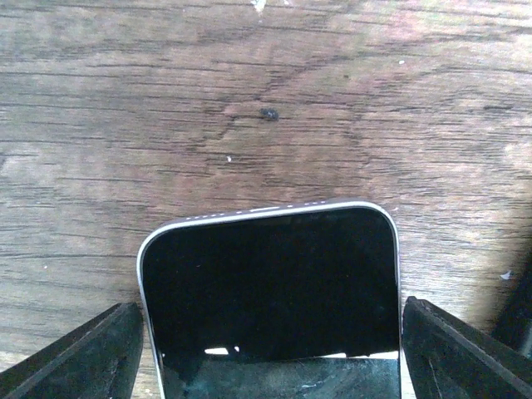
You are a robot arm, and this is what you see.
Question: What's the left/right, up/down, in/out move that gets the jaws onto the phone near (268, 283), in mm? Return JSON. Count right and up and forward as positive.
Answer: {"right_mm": -1, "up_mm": 15, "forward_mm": -1}

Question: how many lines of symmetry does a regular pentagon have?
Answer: a regular pentagon has five lines of symmetry.

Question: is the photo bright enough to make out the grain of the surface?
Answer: yes, it's well lit

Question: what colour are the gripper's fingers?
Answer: black or dark grey

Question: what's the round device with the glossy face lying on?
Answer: it's rectangular, and on a wooden surface

